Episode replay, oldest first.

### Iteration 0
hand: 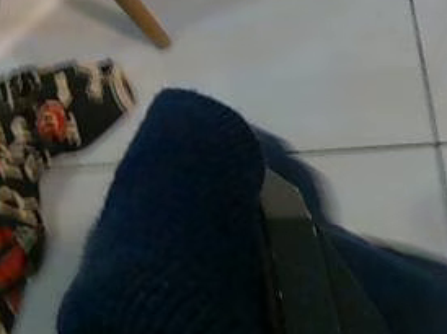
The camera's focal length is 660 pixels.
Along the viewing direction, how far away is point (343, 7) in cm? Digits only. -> 83.2

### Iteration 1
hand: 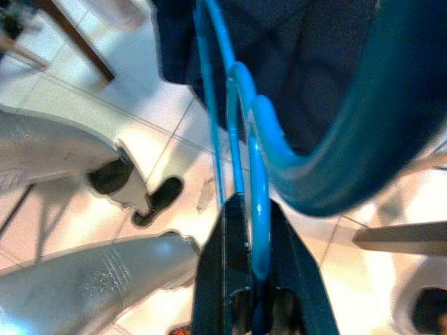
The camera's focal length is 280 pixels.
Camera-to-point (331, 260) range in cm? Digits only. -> 74.2
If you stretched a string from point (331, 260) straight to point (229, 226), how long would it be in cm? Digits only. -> 75.2
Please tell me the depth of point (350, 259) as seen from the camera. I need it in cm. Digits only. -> 73.5
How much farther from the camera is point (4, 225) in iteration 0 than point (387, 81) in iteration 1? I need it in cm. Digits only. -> 70.2
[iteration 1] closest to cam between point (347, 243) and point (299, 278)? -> point (299, 278)
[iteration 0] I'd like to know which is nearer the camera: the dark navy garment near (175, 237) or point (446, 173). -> dark navy garment near (175, 237)
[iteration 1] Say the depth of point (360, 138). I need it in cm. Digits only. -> 6.6
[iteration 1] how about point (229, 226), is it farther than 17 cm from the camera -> no
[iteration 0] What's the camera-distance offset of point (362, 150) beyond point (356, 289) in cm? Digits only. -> 69.6
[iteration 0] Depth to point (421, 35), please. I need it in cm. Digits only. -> 80.7
